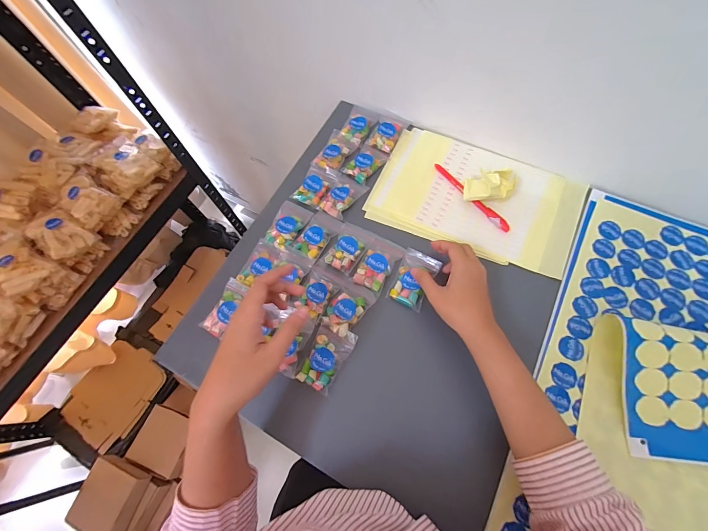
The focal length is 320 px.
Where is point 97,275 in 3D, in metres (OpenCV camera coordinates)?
(-0.579, 0.023, 0.722)

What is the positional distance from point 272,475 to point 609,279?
56.9 centimetres

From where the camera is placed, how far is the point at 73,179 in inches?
27.71

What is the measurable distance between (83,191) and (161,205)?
0.493 feet

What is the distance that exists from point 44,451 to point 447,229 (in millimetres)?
1762

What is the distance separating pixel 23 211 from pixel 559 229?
1023 millimetres

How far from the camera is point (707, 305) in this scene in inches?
15.71

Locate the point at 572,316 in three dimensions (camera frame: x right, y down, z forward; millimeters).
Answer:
(275, 65, 402)

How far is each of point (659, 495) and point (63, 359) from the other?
153.5 cm

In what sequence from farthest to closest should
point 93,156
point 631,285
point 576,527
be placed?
point 93,156
point 631,285
point 576,527

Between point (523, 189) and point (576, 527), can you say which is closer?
point (576, 527)

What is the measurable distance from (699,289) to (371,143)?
0.484 m

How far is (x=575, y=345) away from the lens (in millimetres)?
390

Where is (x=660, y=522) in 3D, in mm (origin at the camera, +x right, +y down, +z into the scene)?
(303, 254, 316)

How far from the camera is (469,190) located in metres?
0.459

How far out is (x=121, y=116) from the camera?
2.968 ft

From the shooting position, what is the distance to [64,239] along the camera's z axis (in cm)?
65.5

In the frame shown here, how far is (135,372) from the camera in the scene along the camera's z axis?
118.7cm

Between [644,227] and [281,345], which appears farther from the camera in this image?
[644,227]

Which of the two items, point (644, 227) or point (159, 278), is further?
point (159, 278)

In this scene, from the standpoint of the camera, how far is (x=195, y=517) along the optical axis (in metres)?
0.266

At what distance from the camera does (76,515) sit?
0.904 m

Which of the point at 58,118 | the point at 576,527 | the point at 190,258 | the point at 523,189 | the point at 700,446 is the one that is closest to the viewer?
the point at 576,527
